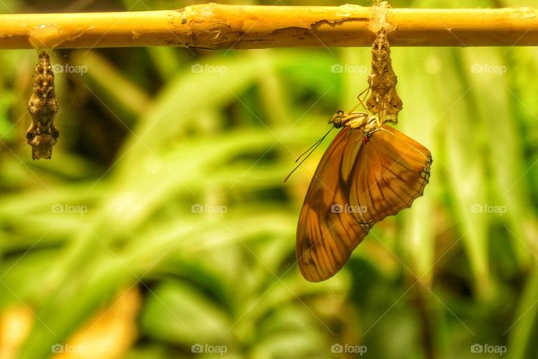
Query: what depth is the orange butterfly seen at (355, 190) at
Round it.
Result: Somewhere near 26 centimetres.
Query: please estimate depth for the spot at (94, 280)
Round it.
Result: Its depth is about 39 centimetres.
Query: Guess how far the spot at (341, 145) is from the lens. Round it.
Result: Roughly 26 centimetres from the viewpoint.
Query: Please report the distance between the lens and the spot at (395, 189). Round it.
Result: The depth is 26 centimetres.
Query: In this picture, how far from the camera is the spot at (335, 185)? Round it.
Result: 26 centimetres from the camera.
Query: From the spot at (335, 185), how far is the spot at (94, 280)? Round it.
Result: ~17 centimetres
